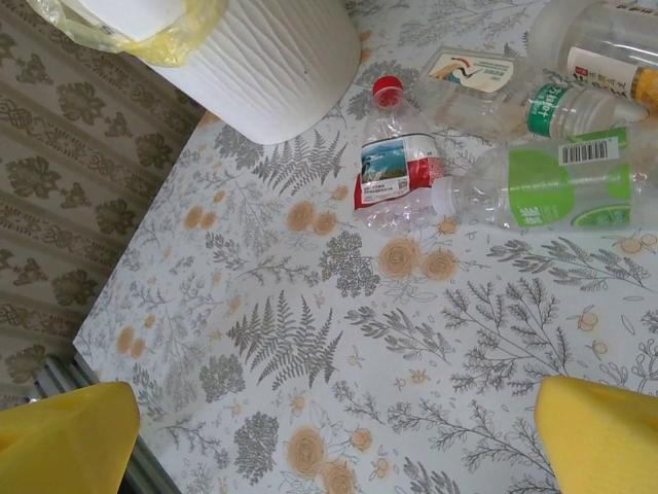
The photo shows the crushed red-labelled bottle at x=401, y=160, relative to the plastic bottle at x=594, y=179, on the left.
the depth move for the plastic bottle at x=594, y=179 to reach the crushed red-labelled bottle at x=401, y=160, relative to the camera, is farther
